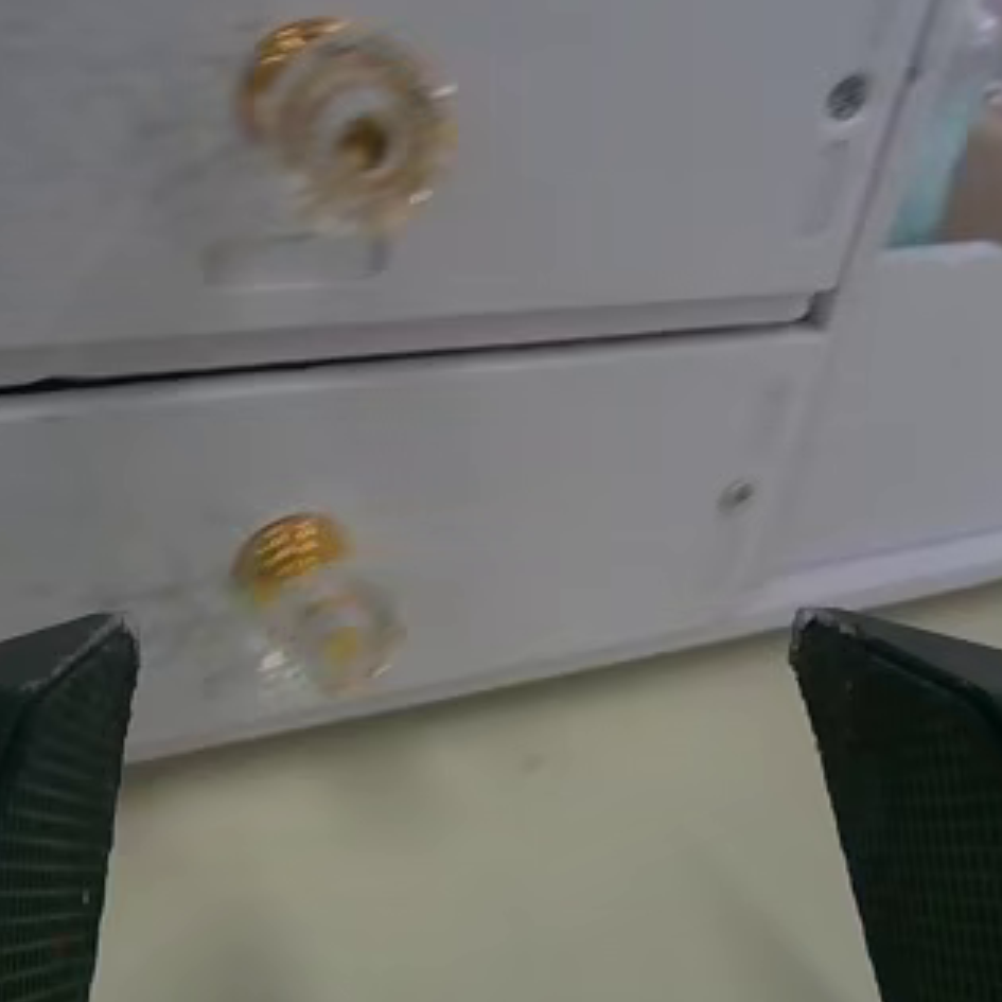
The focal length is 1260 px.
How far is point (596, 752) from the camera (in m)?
0.17
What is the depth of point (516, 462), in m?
0.16
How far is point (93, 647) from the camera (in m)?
0.09
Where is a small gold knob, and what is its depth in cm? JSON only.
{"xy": [338, 103], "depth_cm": 11.9}
